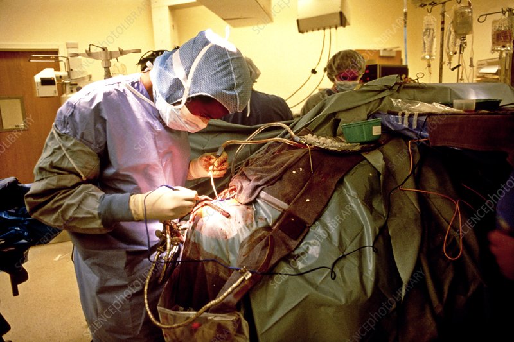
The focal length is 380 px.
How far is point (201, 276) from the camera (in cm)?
105.8
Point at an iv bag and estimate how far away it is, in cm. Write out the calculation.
Position in the image: (428, 38)
Endpoints: (428, 59), (429, 15)
Size in the image = √((429 - 428)² + (59 - 15)²) = 44 px
True size ≈ 26.2 cm
Depth = focal length · true size / size in the image = 380 · 26.2 / 44 = 226.3 cm
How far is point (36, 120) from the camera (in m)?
3.29
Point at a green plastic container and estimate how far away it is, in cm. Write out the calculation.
Position in the image: (362, 131)
Endpoints: (342, 133), (381, 128)
Size in the image = √((381 - 342)² + (133 - 128)²) = 39 px
True size ≈ 12.4 cm
Depth = focal length · true size / size in the image = 380 · 12.4 / 39 = 120.8 cm
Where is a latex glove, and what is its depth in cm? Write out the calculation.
Position in the image: (162, 203)
Endpoints: (130, 207), (195, 199)
Size in the image = √((195 - 130)² + (207 - 199)²) = 65 px
True size ≈ 17.5 cm
Depth = focal length · true size / size in the image = 380 · 17.5 / 65 = 102.3 cm
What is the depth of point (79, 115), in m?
1.03
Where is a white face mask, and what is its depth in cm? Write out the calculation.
Position in the image: (178, 116)
Endpoints: (155, 102), (202, 129)
Size in the image = √((202 - 155)² + (129 - 102)²) = 54 px
True size ≈ 15.6 cm
Depth = focal length · true size / size in the image = 380 · 15.6 / 54 = 109.8 cm
